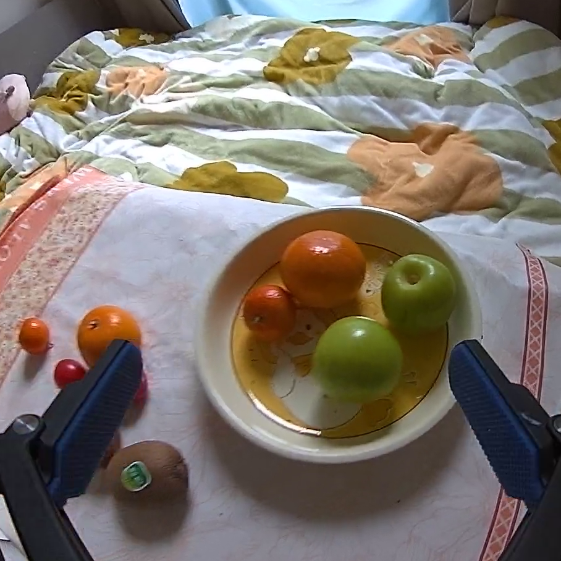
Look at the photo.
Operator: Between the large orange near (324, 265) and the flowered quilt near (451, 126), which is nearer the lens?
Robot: large orange
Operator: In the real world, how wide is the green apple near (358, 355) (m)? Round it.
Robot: 0.05
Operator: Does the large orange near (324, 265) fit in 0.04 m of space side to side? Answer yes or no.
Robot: no
